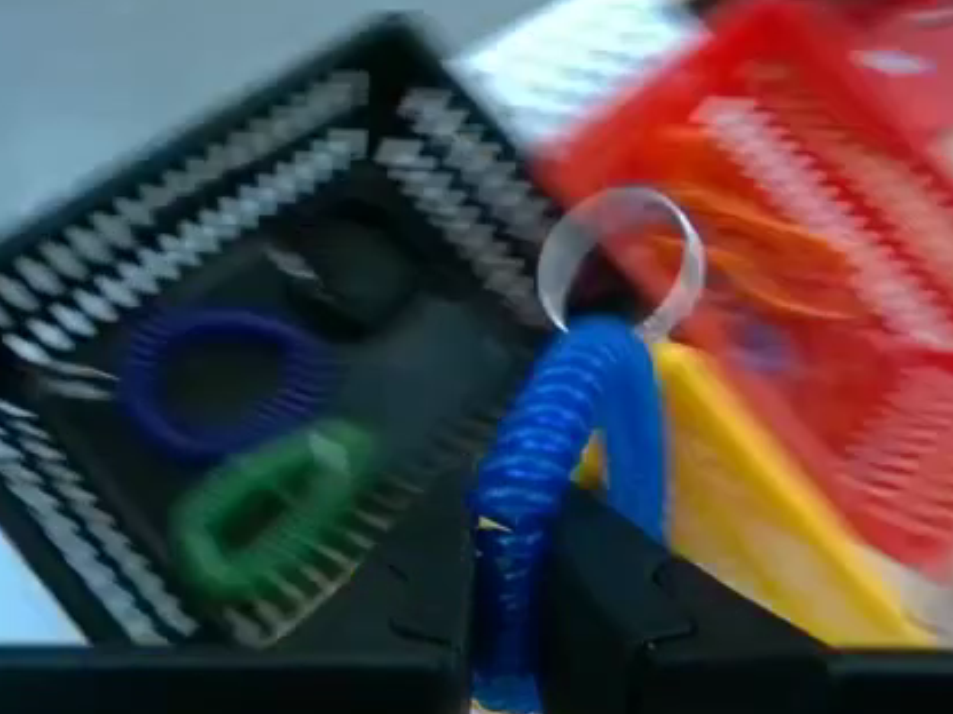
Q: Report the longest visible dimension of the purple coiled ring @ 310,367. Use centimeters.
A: 6.0
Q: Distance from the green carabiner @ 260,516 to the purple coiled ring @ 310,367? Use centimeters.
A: 4.5
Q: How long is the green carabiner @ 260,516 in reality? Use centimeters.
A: 6.2
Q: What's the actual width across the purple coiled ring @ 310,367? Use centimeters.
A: 4.1
